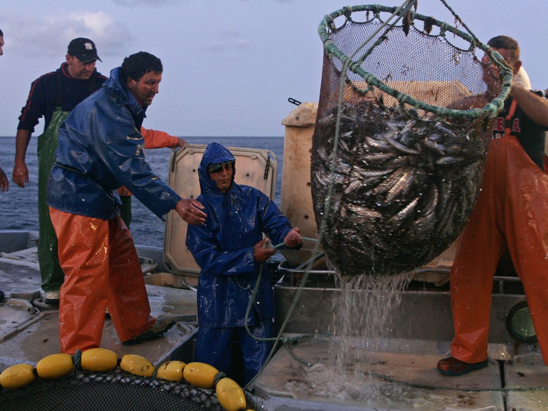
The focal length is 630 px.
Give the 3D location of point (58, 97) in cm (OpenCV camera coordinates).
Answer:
(-182, -91, 523)

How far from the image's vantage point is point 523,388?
3.66 meters

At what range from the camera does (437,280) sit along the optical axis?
4.81m

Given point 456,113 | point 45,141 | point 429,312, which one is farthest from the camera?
point 45,141

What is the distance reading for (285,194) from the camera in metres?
5.51

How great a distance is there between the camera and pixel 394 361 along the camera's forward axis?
4188 millimetres

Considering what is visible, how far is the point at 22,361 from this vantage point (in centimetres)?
393

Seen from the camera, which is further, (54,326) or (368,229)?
(54,326)

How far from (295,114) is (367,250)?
2435 millimetres

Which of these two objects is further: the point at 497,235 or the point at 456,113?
the point at 497,235

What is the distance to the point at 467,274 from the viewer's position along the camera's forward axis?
3852 millimetres

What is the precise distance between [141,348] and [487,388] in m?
2.32

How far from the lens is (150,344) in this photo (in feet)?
14.8

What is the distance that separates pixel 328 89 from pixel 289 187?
220cm

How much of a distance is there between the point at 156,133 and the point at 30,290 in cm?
178

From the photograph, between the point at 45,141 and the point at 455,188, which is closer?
the point at 455,188

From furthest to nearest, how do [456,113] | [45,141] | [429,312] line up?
[45,141] > [429,312] > [456,113]

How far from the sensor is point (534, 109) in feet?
11.8

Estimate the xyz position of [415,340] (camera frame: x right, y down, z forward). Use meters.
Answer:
(0.98, 0.94, 4.38)

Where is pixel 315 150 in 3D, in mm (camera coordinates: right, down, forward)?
(222, -292, 3356)

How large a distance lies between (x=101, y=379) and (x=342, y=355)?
147 cm

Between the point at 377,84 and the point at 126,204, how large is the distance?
336 centimetres

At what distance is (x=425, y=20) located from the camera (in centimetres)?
370
